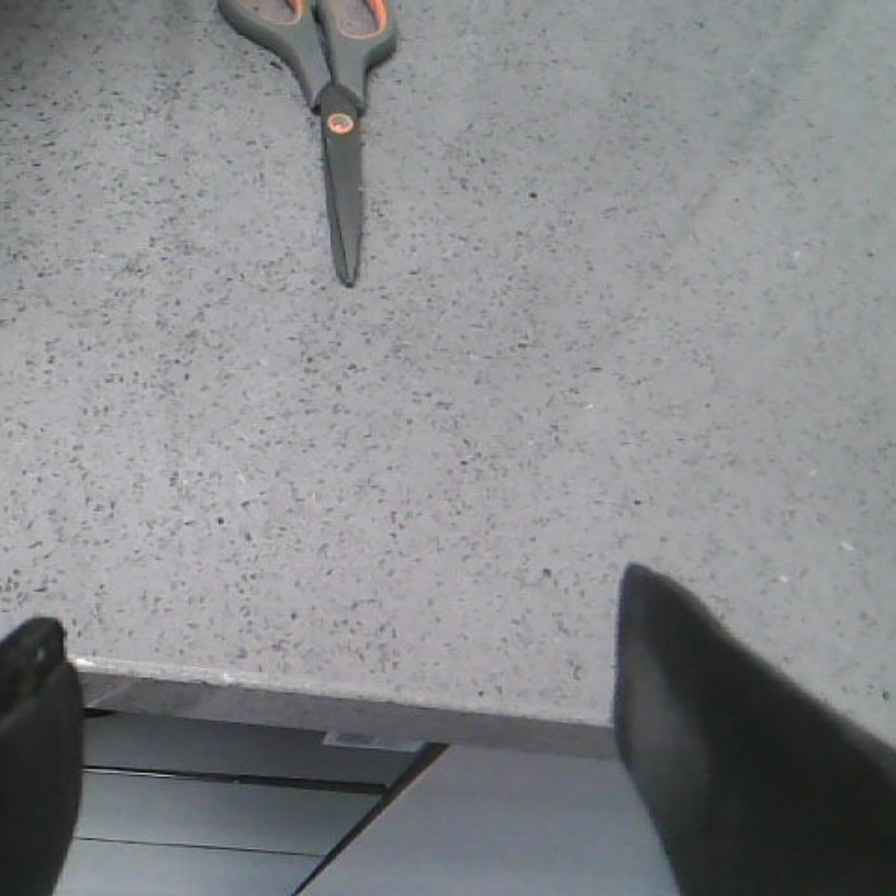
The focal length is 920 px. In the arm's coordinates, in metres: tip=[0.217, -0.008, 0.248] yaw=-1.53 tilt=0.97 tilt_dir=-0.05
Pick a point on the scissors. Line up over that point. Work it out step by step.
Scissors: pixel (331, 79)
Going straight down, the gripper lands at: (284, 872)
Offset right in the image ~ 0.011 m
Offset up in the image ~ 0.306 m
Image right, in the arm's axes = (cos(yaw), sin(yaw)) = (cos(-1.53), sin(-1.53)) = (0.041, -0.999)
Image up, in the arm's axes = (-sin(yaw), cos(yaw)) = (0.999, 0.041)
Move = offset right * image right + offset up * image up = 0.011 * (0.041, -0.999) + 0.306 * (0.999, 0.041) = (0.306, 0.002) m
Target = tip + move = (0.217, -0.008) + (0.306, 0.002) = (0.523, -0.006) m
Distance to move = sqrt(0.306**2 + 0.002**2) = 0.306 m
Already lined up (within 0.02 m)? 0.306 >= 0.02, so no
